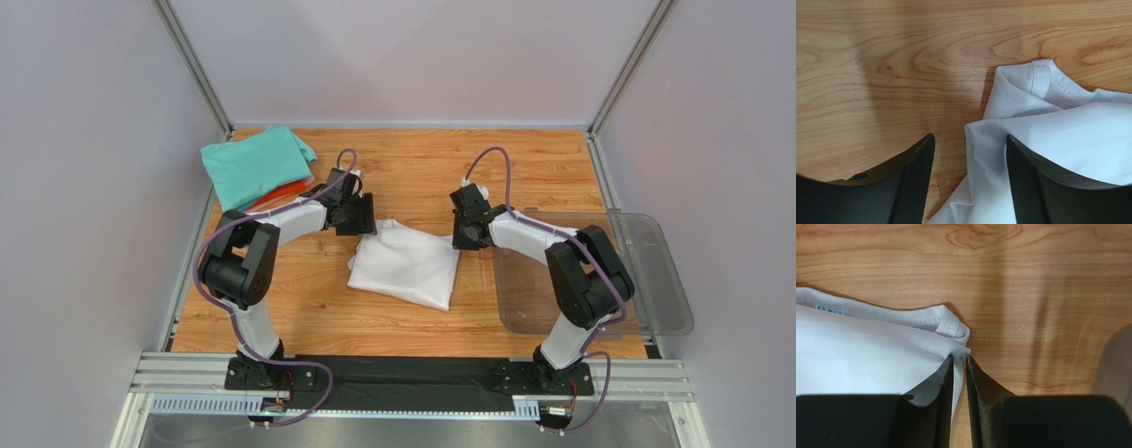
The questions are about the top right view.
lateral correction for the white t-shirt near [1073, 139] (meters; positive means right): 0.080
